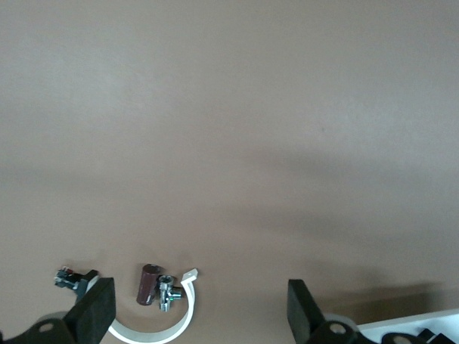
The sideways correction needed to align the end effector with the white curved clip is 14 cm to the left.
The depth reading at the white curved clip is 50 cm.
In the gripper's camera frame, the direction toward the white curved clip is down.
